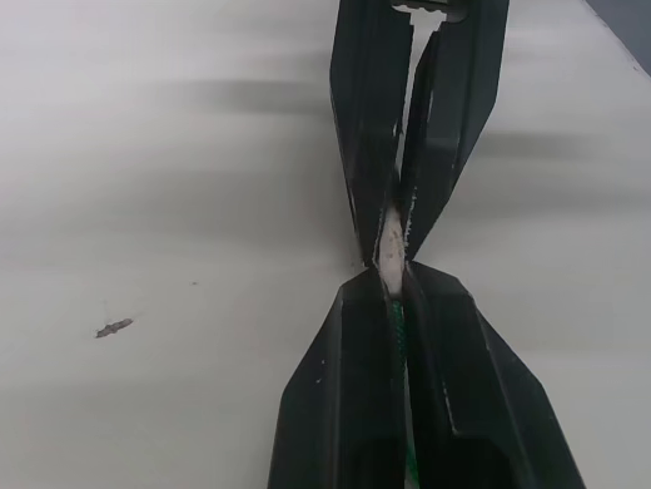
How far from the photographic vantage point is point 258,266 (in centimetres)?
10.6

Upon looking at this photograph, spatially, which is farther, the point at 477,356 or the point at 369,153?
the point at 369,153

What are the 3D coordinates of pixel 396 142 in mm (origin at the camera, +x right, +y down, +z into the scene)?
(14, -20, 94)

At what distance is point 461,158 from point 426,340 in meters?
0.041

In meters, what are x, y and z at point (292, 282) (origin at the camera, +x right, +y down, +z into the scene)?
(-0.007, 0.008, 0.105)

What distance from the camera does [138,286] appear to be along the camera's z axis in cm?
10.4

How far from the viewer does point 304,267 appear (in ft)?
0.349

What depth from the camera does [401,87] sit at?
0.309 ft

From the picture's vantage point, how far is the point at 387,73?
0.094m

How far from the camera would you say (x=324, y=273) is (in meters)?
0.106

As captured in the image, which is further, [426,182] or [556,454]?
[426,182]

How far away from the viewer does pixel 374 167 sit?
0.093 m

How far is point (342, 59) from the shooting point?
9.7cm

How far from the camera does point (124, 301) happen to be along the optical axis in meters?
0.102

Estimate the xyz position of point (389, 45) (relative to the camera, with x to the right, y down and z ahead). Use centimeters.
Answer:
(1.3, -3.9, 9.5)

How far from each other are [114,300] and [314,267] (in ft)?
0.136

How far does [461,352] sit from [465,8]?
0.073 m

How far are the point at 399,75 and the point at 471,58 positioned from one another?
0.048ft

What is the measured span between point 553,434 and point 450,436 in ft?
0.045
